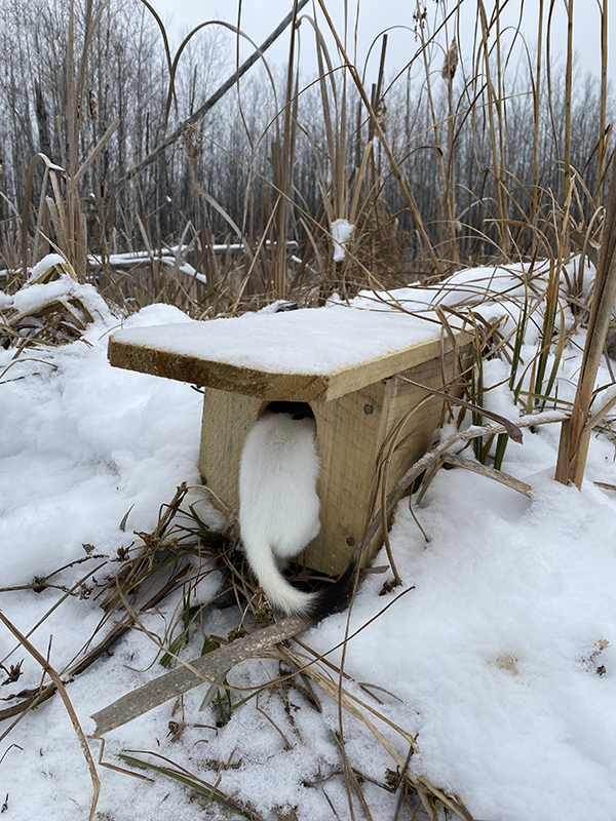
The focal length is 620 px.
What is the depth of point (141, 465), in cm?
59.7
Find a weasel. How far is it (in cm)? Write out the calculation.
Pixel: (284, 507)
Edges: (272, 402), (297, 614)
Span in the image = √((297 - 272)² + (614 - 402)²) = 213 px
True span ≈ 16.9 cm
Distance from the camera = focal length · true span / span in the image = 620 · 16.9 / 213 = 49.2 cm
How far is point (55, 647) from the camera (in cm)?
46.1
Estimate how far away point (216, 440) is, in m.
0.585
